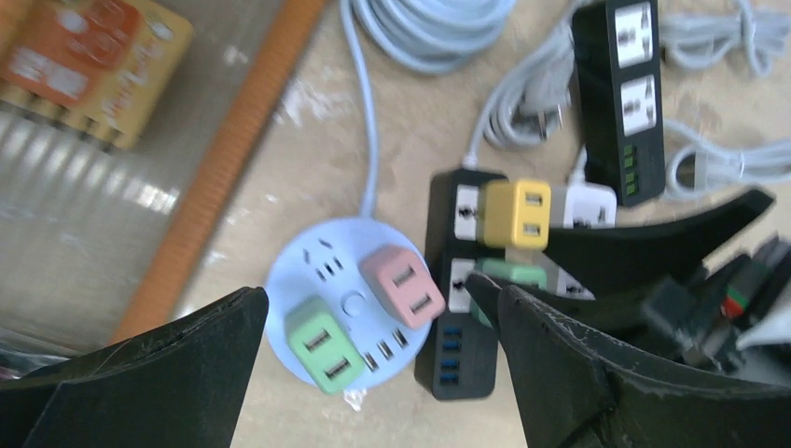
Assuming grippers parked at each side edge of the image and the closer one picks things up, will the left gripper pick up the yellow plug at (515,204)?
No

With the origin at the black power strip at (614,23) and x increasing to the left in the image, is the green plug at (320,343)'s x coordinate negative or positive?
Positive

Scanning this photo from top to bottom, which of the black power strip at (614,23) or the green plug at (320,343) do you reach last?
The green plug

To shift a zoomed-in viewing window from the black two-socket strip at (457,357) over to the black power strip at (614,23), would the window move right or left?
Right

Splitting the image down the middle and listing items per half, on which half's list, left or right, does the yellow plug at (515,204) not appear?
Left

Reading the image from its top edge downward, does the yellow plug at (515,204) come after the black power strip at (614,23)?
Yes

